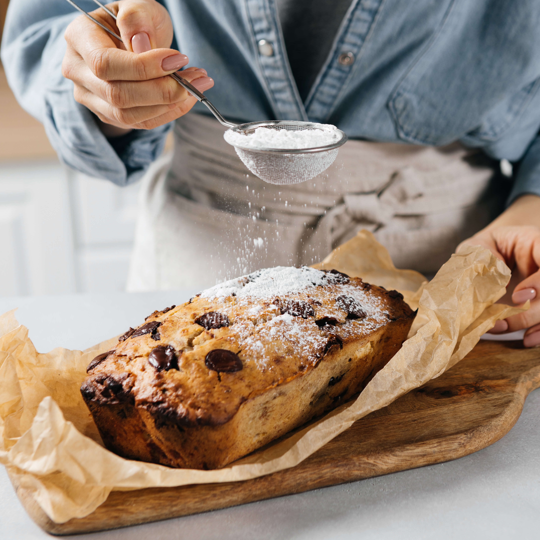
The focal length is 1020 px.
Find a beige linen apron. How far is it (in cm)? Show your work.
Position in the image: (303, 216)
Endpoints: (137, 222), (506, 192)
Apparent size = sqrt((506 - 137)^2 + (222 - 192)^2) = 370 px
True size: about 32.1 cm
Depth = focal length * true size / apparent size = 1020 * 32.1 / 370 = 88.5 cm
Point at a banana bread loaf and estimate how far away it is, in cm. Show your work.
Position in the image: (243, 366)
Endpoints: (96, 419), (408, 305)
Apparent size = sqrt((408 - 96)^2 + (419 - 305)^2) = 332 px
True size: about 19.6 cm
Depth = focal length * true size / apparent size = 1020 * 19.6 / 332 = 60.2 cm
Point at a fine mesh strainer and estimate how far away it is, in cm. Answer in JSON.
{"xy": [255, 157], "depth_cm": 64.8}
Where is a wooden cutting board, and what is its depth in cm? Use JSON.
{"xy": [404, 424], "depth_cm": 60.7}
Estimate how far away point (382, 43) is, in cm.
79.6
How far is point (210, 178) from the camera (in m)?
0.882
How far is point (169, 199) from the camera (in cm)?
91.9
